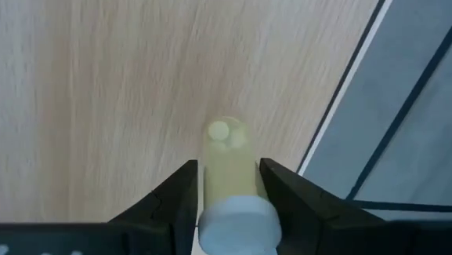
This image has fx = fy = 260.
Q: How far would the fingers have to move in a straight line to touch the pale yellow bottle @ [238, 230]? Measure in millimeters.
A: 35 mm
